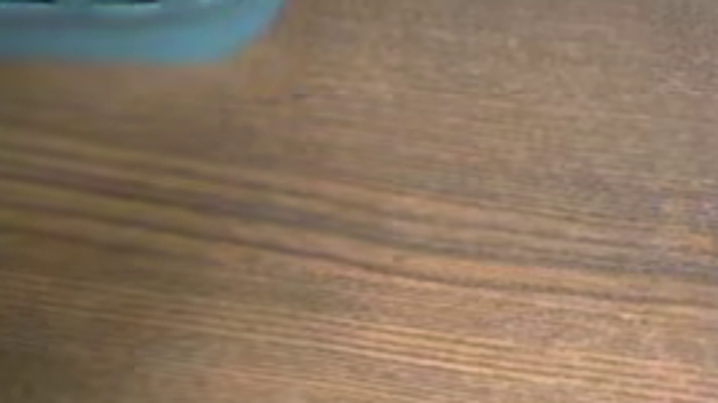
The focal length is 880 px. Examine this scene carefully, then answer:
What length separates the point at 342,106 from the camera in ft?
0.99

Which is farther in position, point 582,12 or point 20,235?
point 582,12

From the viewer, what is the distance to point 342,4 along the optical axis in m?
0.32

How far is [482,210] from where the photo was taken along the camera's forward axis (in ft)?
0.94

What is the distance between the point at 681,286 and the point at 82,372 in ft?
0.61

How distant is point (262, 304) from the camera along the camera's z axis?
0.27 m

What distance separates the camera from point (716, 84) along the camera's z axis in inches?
12.26

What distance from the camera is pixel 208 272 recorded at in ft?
0.90

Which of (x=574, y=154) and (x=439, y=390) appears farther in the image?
(x=574, y=154)

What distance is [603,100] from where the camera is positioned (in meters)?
0.31

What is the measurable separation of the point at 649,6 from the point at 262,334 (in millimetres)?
184

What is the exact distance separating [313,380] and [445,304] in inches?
1.85

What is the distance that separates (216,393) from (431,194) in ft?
0.31

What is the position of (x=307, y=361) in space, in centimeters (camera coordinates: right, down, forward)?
(-1.6, 4.8, 26.3)

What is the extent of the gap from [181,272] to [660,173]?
160mm

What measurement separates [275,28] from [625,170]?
130 mm

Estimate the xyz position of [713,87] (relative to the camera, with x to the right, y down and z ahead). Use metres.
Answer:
(0.122, -0.039, 0.311)

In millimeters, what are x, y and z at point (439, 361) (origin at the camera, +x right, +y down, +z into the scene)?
(24, 48, 264)

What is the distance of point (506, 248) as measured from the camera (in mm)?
281

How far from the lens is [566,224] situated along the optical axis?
0.937 feet
